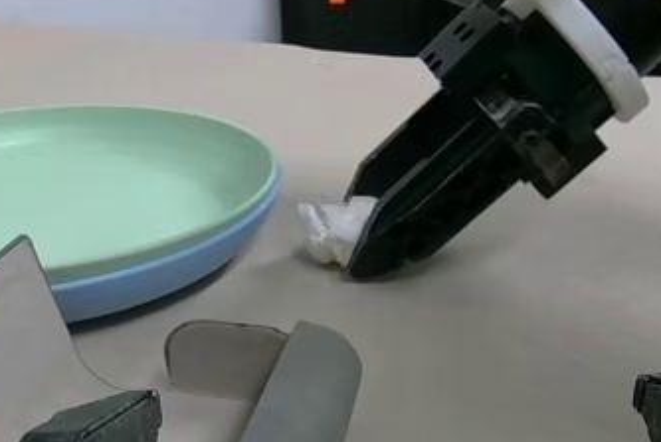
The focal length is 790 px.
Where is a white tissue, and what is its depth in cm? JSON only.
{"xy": [331, 224], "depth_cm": 29.7}
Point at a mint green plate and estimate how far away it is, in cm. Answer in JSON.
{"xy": [111, 185], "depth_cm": 36.5}
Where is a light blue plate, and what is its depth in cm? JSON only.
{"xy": [107, 294], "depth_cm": 25.6}
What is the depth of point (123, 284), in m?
0.258
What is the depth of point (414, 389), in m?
0.239
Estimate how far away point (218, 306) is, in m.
0.282
